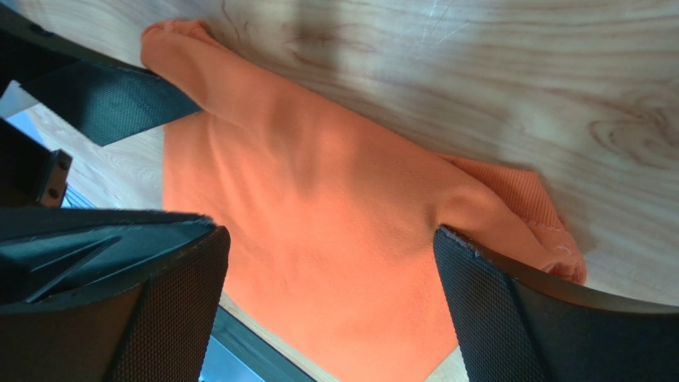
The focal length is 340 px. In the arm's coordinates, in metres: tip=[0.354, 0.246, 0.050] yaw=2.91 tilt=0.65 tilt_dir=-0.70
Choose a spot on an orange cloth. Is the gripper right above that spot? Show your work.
Orange cloth: at (331, 197)
Going straight down, the gripper lands at: (352, 211)
Gap right in the picture ≈ -0.012 m
Gap up in the picture ≈ 0.003 m
Picture right, in the arm's axes = (cos(yaw), sin(yaw)) = (cos(2.91), sin(2.91)) = (-0.973, 0.230)
Picture up, in the arm's axes = (-sin(yaw), cos(yaw)) = (-0.230, -0.973)
Move = gap right × picture right + gap up × picture up = -0.012 × (-0.973, 0.230) + 0.003 × (-0.230, -0.973) = (0.011, -0.006) m
Goal = tip + move = (0.354, 0.246) + (0.011, -0.006) = (0.365, 0.240) m
Distance to move = √(0.011² + (-0.006)²) = 0.013 m
Lined up (within 0.02 m)? 0.013 < 0.02, so yes
